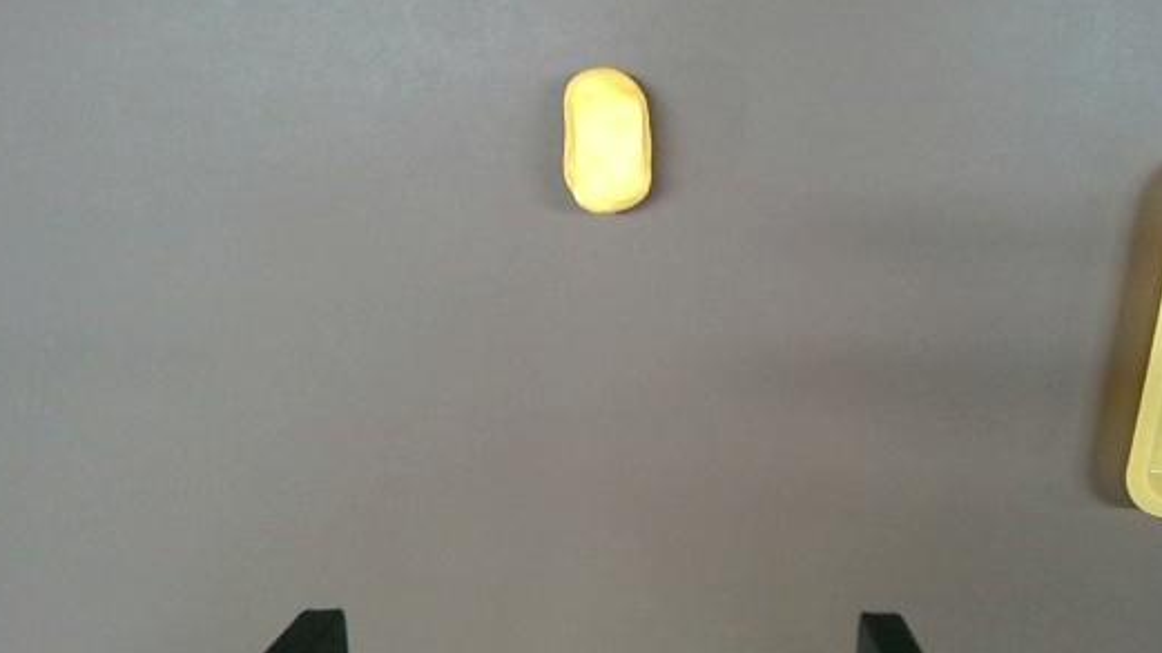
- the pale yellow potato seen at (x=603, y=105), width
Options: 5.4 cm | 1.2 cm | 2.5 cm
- 5.4 cm
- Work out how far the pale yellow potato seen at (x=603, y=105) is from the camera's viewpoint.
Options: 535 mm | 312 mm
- 535 mm
